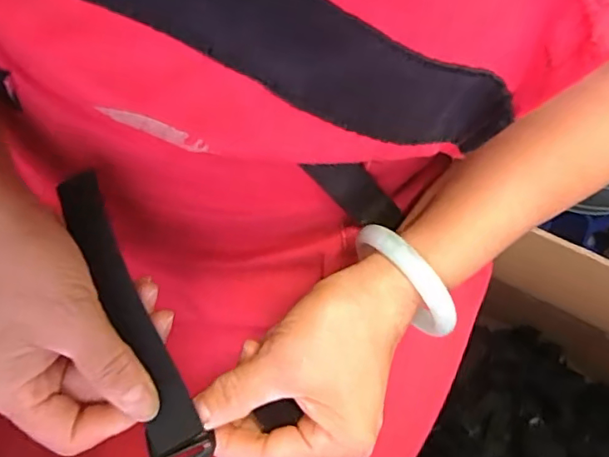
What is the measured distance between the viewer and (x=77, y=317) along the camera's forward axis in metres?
0.232

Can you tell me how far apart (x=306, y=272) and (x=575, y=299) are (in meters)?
0.590

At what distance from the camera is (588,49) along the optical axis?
0.187 m

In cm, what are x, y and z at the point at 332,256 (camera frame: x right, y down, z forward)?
(1.6, 1.7, 33.8)

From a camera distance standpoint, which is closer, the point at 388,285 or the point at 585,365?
the point at 388,285

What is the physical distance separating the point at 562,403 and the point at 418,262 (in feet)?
2.478

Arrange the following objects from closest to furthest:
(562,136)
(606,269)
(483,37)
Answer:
(483,37)
(562,136)
(606,269)

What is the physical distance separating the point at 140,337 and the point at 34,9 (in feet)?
0.493

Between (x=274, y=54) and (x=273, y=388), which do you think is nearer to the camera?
(x=274, y=54)

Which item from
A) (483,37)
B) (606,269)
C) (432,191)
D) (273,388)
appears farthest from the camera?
(606,269)

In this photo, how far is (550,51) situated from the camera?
0.655 feet

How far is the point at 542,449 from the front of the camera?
2.754 feet

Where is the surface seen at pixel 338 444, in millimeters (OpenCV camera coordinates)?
(15, 98, 251)

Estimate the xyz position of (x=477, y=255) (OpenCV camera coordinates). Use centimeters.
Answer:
(8.8, 1.4, 28.7)

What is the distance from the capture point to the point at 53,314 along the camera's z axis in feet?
0.744

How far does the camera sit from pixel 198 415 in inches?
10.19

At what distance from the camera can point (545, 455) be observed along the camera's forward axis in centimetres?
83.5

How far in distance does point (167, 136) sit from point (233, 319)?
177mm

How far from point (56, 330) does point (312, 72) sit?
0.499ft

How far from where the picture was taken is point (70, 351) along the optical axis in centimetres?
23.2

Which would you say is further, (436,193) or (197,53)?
(436,193)

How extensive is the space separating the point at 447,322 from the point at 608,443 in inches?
30.49

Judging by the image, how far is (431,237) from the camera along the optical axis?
0.279 m
